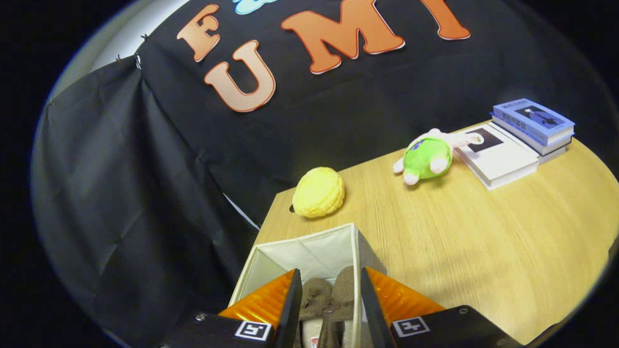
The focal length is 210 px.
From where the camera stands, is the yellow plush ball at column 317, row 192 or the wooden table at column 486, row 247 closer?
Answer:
The wooden table.
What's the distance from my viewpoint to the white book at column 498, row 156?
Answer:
Approximately 0.347 m.
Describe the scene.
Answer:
A gripper with orange fingers reaches over an open, pale bin holding some brownish objects on a light wooden table. A yellow rounded object, a green and white plush toy and some books sit farther back. Behind them hangs a black cloth with large orange letters.
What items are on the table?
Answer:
Books, a plush toy, a yellow rounded object, a storage bin
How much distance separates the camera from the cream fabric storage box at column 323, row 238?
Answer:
Approximately 0.276 m.
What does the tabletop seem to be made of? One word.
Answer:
Wood
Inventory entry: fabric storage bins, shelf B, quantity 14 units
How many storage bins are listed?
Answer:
The entry lists 14 units.
